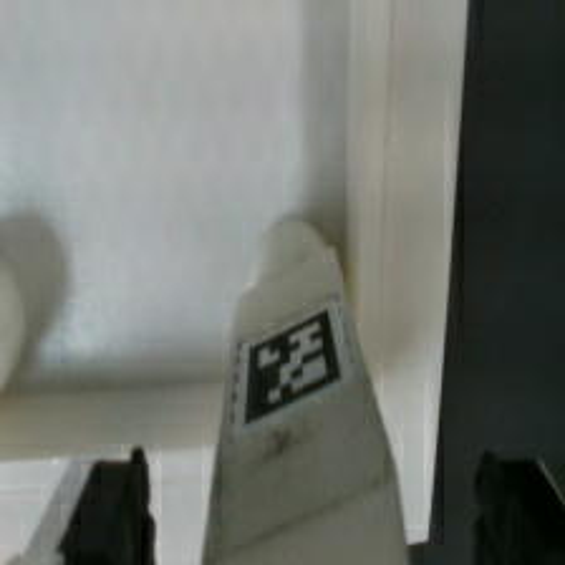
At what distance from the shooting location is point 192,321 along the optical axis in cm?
14.6

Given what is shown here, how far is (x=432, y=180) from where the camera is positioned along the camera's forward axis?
0.114 metres

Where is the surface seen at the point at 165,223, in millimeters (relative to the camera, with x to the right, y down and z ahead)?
(-42, -11, 139)

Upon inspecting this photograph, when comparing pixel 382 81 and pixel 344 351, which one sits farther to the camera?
pixel 382 81

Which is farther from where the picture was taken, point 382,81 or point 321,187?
point 321,187

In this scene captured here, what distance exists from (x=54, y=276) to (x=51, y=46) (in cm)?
4.4

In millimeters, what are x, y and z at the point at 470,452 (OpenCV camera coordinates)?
(76, 41, 166)

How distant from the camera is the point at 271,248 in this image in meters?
0.131

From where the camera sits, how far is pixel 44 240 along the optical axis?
0.456 feet

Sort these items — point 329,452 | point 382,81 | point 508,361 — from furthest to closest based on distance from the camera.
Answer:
point 508,361, point 382,81, point 329,452

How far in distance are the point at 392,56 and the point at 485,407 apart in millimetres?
99

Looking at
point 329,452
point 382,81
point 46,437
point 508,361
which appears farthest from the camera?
point 508,361

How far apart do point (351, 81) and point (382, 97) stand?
21 millimetres

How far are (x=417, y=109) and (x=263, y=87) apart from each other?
5.0cm

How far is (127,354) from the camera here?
0.148 m

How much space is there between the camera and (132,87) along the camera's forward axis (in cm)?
13.0

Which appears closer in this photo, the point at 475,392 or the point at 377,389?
the point at 377,389

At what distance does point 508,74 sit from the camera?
0.137 metres

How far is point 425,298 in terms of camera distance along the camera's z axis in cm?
12.1

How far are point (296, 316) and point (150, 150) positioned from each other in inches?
2.61

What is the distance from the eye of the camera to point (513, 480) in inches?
3.07

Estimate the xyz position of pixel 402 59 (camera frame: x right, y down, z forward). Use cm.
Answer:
(3.1, -3.3, 10.7)

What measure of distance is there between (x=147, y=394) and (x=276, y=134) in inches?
2.80
